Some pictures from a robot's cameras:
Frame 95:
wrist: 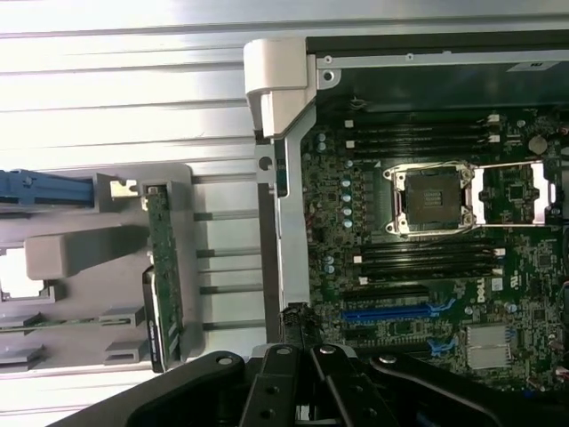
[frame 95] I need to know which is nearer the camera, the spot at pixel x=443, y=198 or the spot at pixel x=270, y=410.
The spot at pixel x=270, y=410.
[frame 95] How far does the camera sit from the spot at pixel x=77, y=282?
36.6 cm.
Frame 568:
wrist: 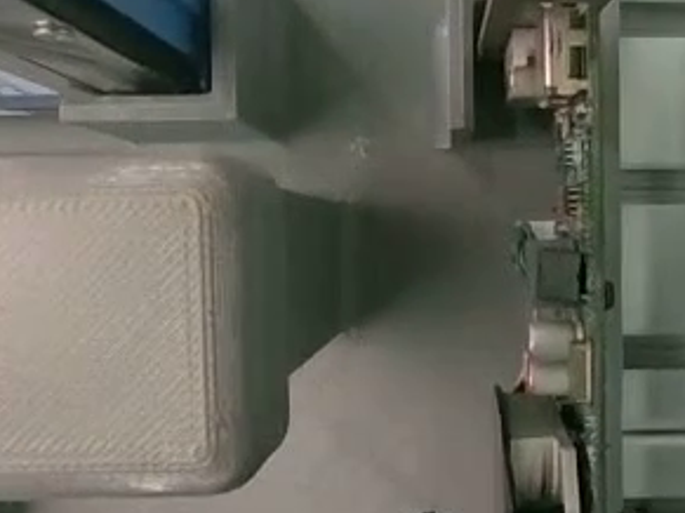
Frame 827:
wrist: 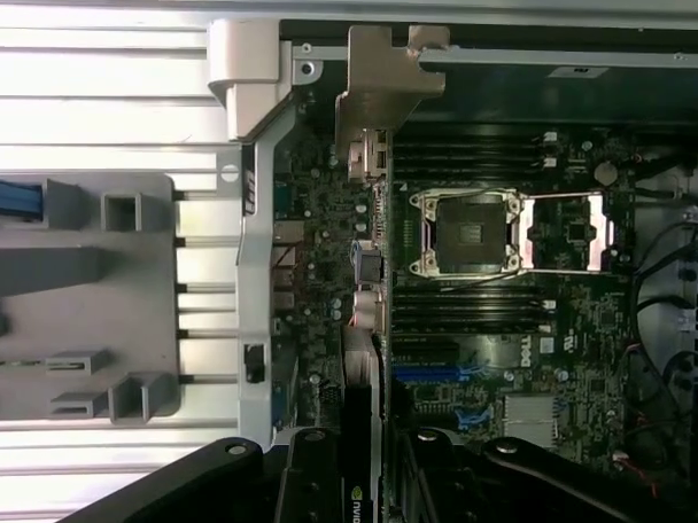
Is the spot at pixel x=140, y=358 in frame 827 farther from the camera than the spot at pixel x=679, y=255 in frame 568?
Yes.
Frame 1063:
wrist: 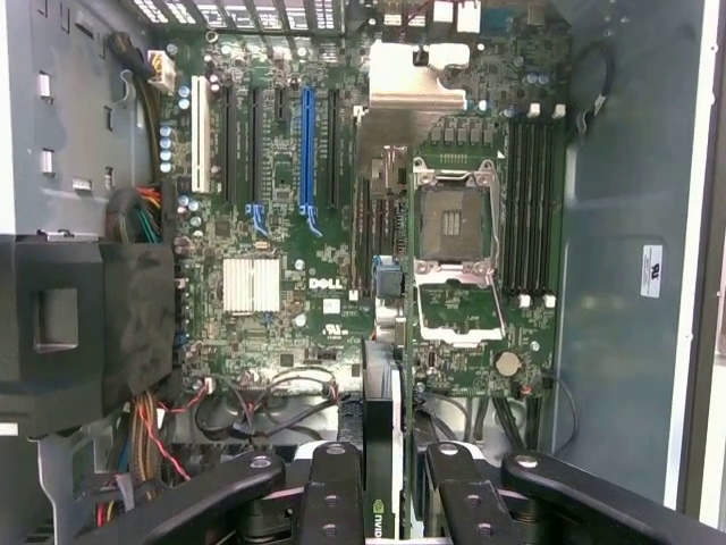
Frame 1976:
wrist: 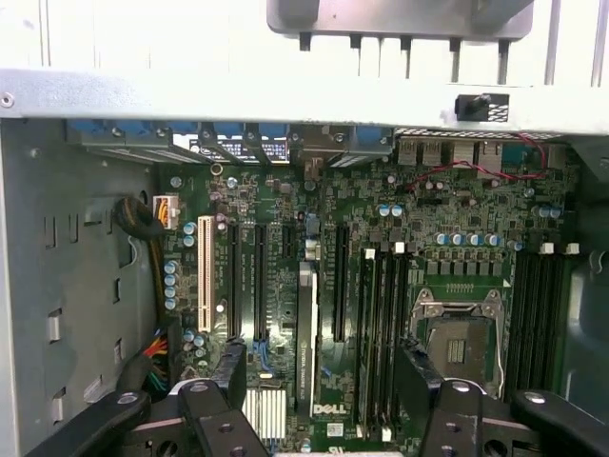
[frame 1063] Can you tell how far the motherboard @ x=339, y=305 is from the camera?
36.2 cm.
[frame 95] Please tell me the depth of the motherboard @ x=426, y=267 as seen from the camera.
36.3 cm.
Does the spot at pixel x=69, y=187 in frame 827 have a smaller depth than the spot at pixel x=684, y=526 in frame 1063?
No.
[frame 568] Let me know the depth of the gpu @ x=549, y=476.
13.9 cm.
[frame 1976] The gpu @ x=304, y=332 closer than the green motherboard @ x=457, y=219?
Yes.
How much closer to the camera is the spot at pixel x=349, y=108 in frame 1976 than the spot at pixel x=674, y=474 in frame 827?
24.8 cm.
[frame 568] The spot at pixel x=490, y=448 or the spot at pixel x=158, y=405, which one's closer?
The spot at pixel x=158, y=405.
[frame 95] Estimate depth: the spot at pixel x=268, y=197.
35.6 cm.
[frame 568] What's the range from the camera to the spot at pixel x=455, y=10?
17.5 cm.
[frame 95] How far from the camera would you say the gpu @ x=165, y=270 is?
31.4 cm.
